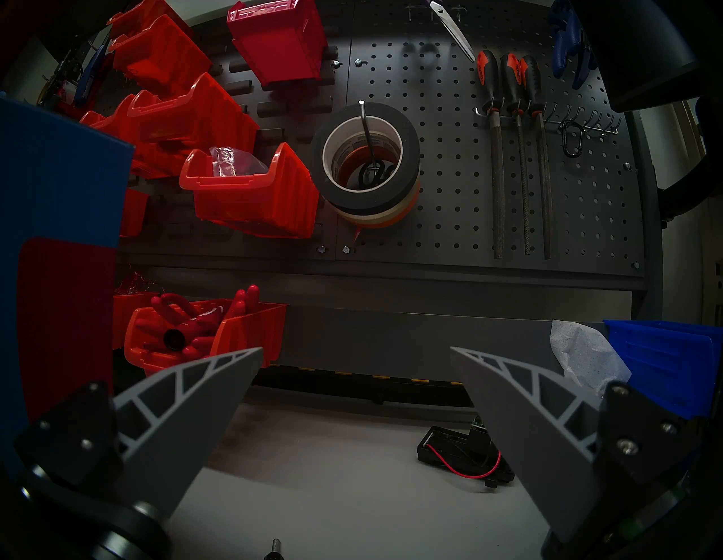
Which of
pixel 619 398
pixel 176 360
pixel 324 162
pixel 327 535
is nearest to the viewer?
pixel 619 398

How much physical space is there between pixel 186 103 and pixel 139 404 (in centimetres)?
32.0

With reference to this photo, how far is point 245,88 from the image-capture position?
16.64 inches

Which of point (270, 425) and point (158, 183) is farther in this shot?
point (158, 183)

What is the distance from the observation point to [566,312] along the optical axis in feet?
1.157

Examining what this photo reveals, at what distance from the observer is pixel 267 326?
0.305 m

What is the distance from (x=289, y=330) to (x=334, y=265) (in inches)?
4.32

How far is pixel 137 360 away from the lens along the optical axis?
0.218m

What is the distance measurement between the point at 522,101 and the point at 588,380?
0.371 meters

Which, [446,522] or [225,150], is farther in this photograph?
[225,150]

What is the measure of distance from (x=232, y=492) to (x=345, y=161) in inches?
14.14

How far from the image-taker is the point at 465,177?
0.368 meters

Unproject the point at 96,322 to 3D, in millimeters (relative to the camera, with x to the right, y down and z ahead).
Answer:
(-98, 17, 87)

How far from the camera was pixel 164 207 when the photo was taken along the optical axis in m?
0.435

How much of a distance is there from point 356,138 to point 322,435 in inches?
13.89

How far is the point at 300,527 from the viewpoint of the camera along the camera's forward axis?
18.3 centimetres

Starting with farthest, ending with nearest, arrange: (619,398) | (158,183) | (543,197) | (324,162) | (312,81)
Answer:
(158,183)
(312,81)
(543,197)
(324,162)
(619,398)

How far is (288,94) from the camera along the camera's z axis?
0.412m

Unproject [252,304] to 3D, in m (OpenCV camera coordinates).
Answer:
(-0.101, 0.026, 0.262)

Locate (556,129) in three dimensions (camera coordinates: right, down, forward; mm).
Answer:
(291, -216, 349)

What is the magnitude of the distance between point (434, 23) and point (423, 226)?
35.5 cm

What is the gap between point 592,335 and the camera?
0.287m

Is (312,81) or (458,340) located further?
(312,81)
